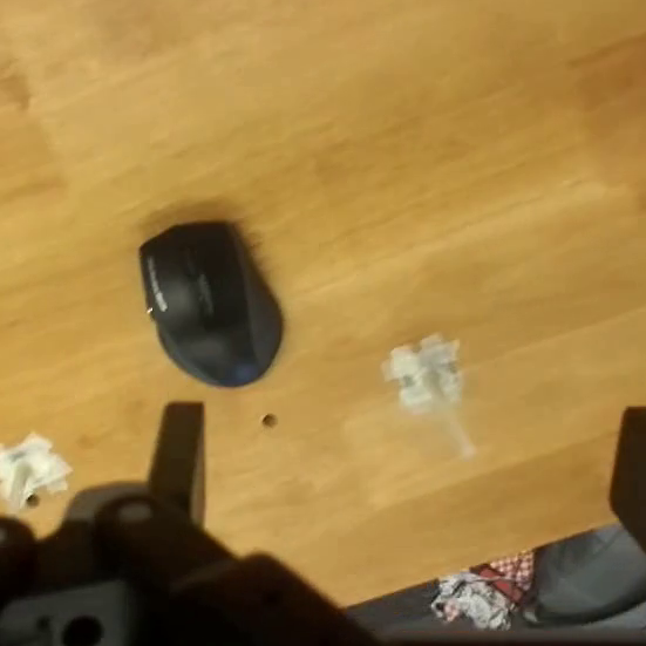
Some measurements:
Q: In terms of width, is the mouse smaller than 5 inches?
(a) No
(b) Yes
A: (b) Yes
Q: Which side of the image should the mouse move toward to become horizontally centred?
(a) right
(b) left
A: (a) right
